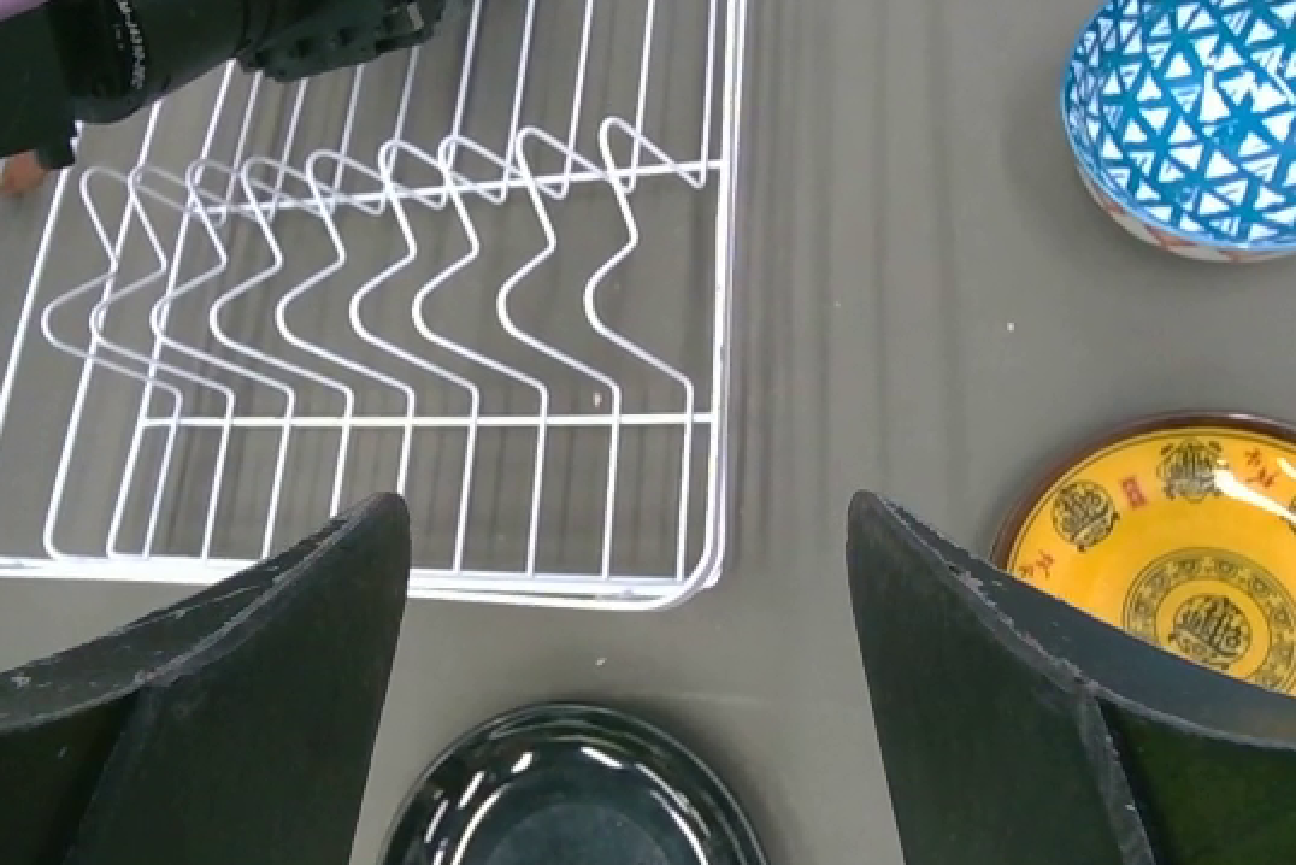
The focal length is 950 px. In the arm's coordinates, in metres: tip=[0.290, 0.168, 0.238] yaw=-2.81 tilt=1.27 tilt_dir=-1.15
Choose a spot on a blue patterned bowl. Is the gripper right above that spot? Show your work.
Blue patterned bowl: at (1241, 92)
Spot straight below the gripper: (793, 655)
Error right in the picture ≈ 0.186 m
Error up in the picture ≈ 0.199 m
Picture right, in the arm's axes = (cos(yaw), sin(yaw)) = (cos(-2.81), sin(-2.81)) = (-0.946, -0.326)
Picture up, in the arm's axes = (-sin(yaw), cos(yaw)) = (0.326, -0.946)
Move = error right × picture right + error up × picture up = 0.186 × (-0.946, -0.326) + 0.199 × (0.326, -0.946) = (-0.111, -0.249) m
Target = tip + move = (0.290, 0.168) + (-0.111, -0.249) = (0.179, -0.081) m
Length of the move = √((-0.111)² + (-0.249)²) = 0.273 m
Lined up (within 0.02 m)? 0.273 ≥ 0.02, so no
